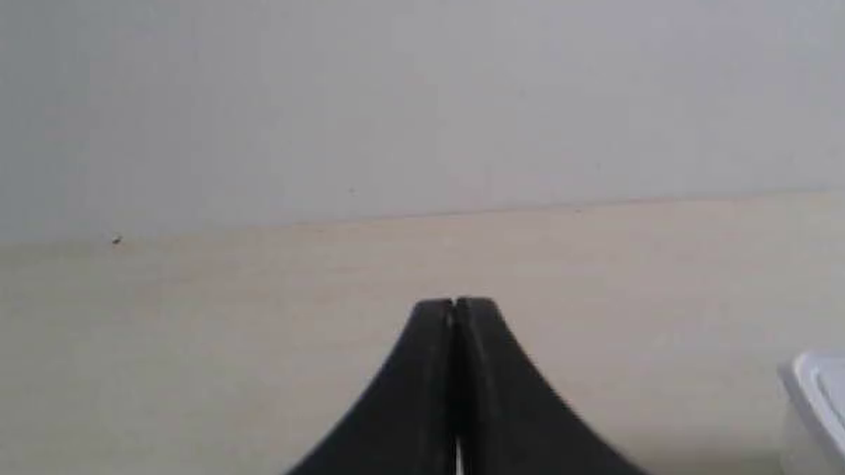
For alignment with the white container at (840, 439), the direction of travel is right.
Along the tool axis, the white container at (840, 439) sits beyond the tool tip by 0.16 m.
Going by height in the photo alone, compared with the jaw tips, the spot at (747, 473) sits lower.
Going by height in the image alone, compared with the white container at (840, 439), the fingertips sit higher.
